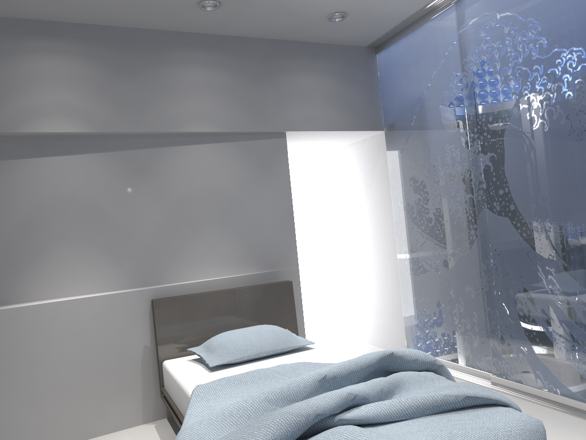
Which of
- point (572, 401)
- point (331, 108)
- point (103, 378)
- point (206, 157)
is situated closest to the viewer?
point (572, 401)

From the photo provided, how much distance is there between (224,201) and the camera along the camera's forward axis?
3886 mm

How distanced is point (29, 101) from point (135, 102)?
673 millimetres

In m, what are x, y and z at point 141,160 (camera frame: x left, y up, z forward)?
(1.09, 0.43, 3.66)

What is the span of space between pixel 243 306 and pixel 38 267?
4.58 ft

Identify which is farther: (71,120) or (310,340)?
(310,340)

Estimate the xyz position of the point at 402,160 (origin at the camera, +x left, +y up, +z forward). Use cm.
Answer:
(-92, 50, 428)

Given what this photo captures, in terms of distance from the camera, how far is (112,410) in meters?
3.32

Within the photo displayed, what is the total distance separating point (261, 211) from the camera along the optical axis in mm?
4000

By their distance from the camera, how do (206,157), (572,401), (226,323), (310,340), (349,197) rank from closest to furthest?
(572,401) → (226,323) → (206,157) → (349,197) → (310,340)

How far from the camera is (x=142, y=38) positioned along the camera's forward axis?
3.65 m

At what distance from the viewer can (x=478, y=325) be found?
11.9 ft

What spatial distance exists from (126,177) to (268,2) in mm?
1562

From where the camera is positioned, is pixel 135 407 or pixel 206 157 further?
pixel 206 157

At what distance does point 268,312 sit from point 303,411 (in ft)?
6.54

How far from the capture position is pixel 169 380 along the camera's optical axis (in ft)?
10.3

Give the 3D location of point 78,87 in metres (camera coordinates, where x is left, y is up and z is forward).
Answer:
(1.45, 0.89, 3.44)

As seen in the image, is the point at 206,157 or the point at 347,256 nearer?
the point at 206,157

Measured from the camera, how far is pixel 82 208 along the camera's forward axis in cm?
348

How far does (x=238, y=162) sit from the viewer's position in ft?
13.0

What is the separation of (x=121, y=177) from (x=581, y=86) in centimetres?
293

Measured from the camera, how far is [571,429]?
2.71 m

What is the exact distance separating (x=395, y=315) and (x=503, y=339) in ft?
4.27
